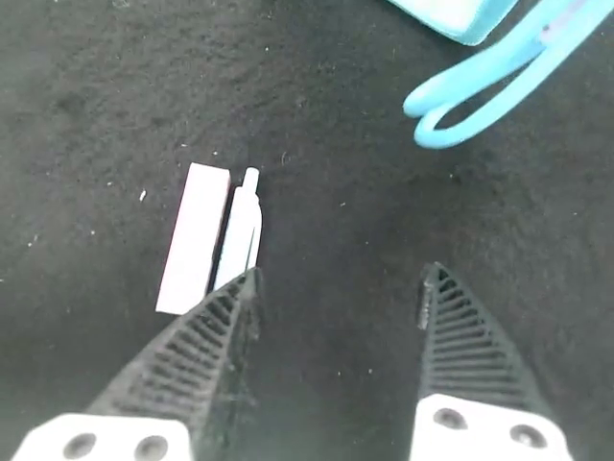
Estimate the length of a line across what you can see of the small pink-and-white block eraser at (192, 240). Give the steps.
Actual size ≈ 1.7 cm
Edge pixels: (172, 235), (215, 246)
Size in the image = √((215 - 172)² + (246 - 235)²) = 44 px
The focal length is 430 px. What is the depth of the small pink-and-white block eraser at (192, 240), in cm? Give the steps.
Depth = focal length × actual size / size in the image = 430 × 1.7 / 44 = 16.6 cm
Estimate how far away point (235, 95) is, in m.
0.194
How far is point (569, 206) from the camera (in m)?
0.192
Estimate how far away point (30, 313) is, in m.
0.168
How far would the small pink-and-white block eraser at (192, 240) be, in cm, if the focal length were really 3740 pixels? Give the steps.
Depth = focal length × actual size / size in the image = 3740 × 1.7 / 44 = 144.5 cm
